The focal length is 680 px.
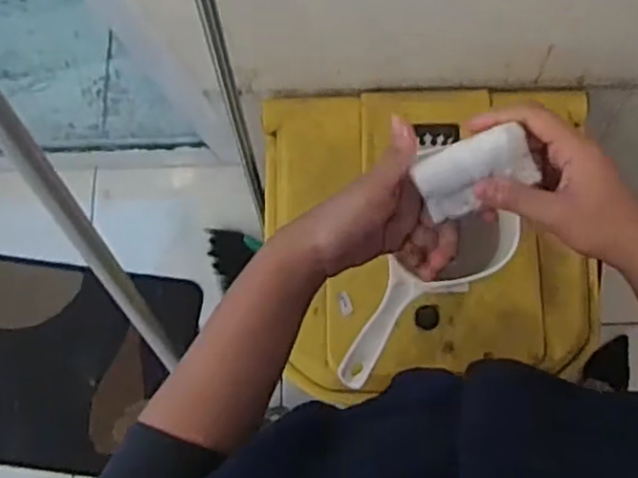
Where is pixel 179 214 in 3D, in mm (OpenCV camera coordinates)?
(-275, -49, 1454)

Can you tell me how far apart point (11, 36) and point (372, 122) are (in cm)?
108.1

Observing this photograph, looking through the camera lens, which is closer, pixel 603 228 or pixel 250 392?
pixel 603 228

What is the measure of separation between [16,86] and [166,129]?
0.317 m

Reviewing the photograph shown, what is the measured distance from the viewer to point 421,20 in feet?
2.384

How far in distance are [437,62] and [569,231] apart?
44.6cm

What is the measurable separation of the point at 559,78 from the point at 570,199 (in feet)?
1.582

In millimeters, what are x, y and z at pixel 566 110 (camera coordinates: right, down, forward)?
(319, -165, 839)

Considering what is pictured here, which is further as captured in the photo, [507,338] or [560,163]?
[507,338]

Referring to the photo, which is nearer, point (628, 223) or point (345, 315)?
point (628, 223)

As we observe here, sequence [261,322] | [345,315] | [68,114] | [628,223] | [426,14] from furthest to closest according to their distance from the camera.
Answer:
[68,114]
[345,315]
[426,14]
[261,322]
[628,223]

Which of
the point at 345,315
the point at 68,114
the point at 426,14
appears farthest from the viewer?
the point at 68,114

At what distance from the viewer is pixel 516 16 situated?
71.1 cm

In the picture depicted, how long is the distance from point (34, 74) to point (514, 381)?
1.434 meters

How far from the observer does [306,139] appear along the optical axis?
2.871ft

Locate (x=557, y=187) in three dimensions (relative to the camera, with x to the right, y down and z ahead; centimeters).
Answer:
(14.7, -3.2, 40.3)

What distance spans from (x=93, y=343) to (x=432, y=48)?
969 mm

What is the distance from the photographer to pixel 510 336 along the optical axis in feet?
2.560

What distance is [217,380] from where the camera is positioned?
1.402 feet

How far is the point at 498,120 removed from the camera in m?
0.414

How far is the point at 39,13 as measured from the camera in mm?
1604

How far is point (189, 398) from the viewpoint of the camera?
0.424 meters

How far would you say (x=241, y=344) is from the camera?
1.419 feet
